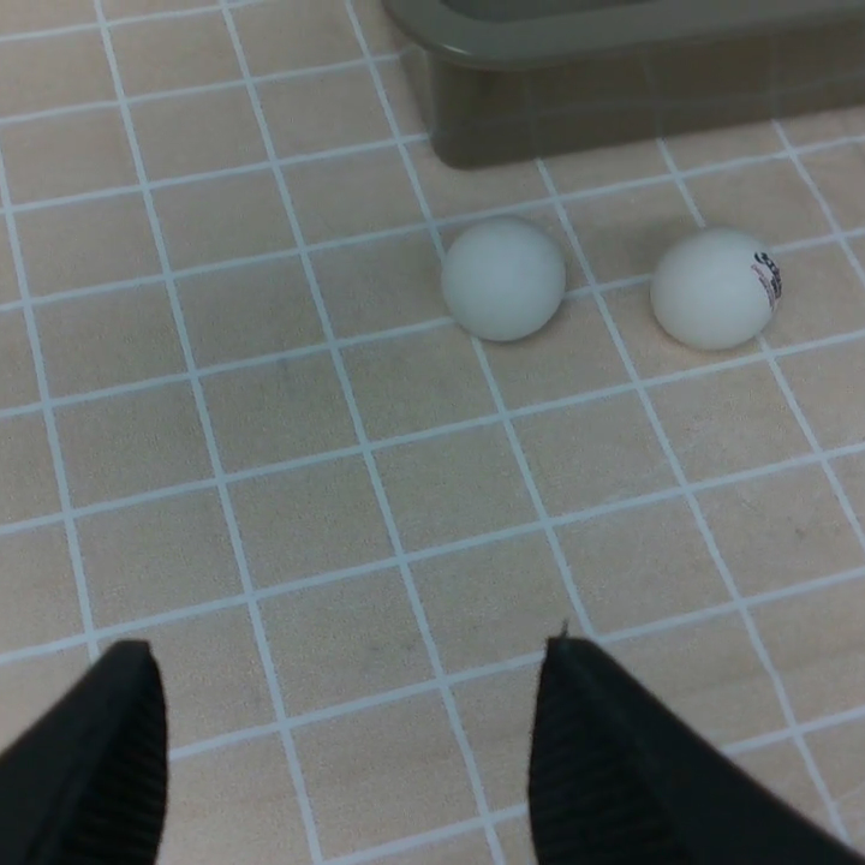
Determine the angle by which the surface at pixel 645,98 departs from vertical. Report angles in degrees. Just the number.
16
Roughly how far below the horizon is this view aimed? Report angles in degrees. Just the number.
62
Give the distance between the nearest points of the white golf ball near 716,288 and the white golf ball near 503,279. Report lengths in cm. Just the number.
3
